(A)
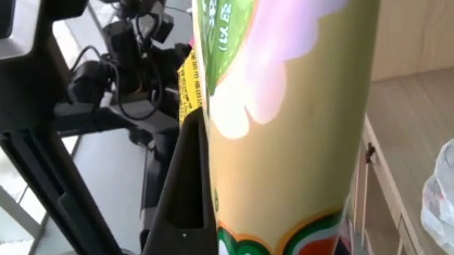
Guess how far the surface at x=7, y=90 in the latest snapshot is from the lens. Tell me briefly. 25.2 cm from the camera.
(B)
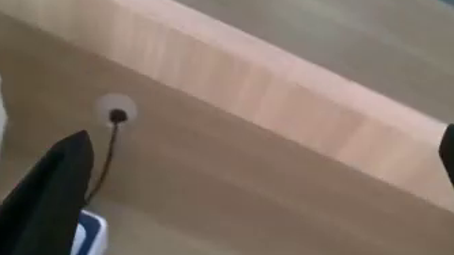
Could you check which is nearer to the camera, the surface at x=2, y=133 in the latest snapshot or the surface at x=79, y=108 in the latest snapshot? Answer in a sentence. The surface at x=2, y=133 in the latest snapshot sits closer.
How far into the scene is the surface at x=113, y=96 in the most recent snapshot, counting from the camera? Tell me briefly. About 62.2 cm.
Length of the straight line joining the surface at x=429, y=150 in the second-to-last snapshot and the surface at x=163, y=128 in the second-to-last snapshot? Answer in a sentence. It's about 52.1 cm.
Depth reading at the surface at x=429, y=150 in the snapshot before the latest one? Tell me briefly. About 72.5 cm.
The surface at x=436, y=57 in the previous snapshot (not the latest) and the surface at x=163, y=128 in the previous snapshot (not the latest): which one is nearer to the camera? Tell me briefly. The surface at x=163, y=128 in the previous snapshot (not the latest).
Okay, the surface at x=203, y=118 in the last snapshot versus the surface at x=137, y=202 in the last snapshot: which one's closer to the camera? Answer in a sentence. The surface at x=137, y=202 in the last snapshot is nearer.
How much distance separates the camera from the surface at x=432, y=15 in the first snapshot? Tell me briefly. Roughly 79.9 cm from the viewpoint.
